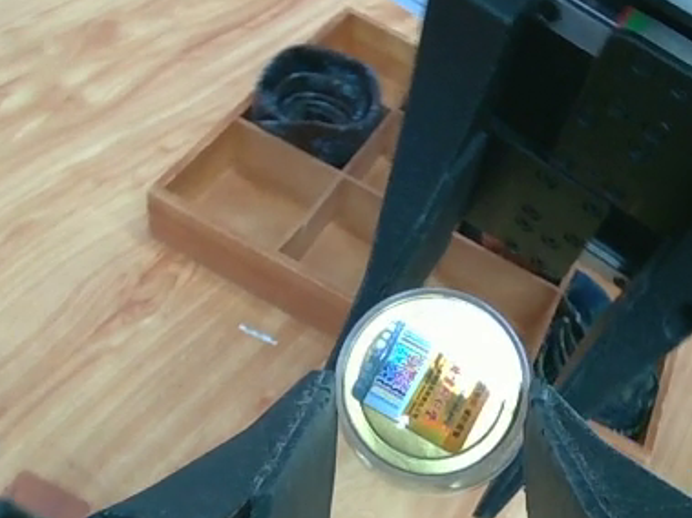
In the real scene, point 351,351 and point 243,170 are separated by 40.0cm, point to point.
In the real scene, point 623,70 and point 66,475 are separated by 35.2cm, point to point.
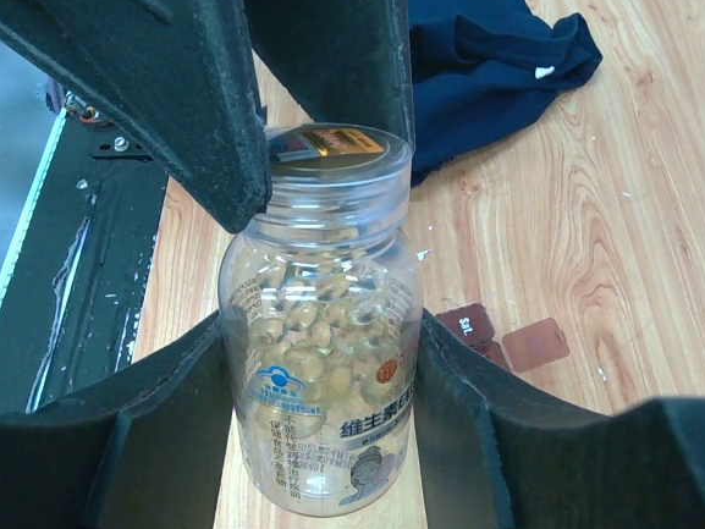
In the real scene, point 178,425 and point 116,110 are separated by 6.1cm, point to point.
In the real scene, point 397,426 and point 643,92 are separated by 48.9cm, point to point.
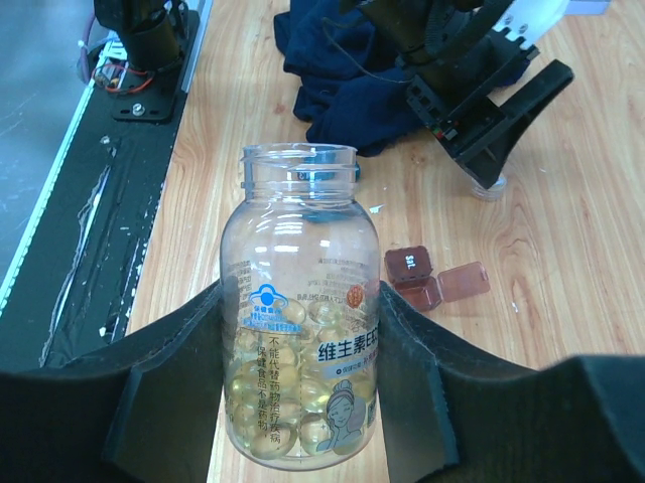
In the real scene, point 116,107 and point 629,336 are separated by 58.0cm, point to point.
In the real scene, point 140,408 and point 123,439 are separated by 0.7cm, point to point.
